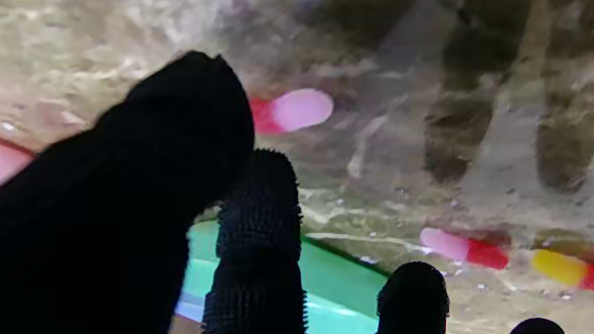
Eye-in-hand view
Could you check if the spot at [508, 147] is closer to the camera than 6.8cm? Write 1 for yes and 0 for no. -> 0
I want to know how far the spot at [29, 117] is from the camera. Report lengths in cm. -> Roughly 21.2cm from the viewpoint.
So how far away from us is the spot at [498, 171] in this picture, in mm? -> It's roughly 138mm from the lens.
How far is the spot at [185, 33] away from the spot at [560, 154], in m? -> Approximately 0.089m.
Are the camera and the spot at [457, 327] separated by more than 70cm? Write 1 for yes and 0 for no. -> 0
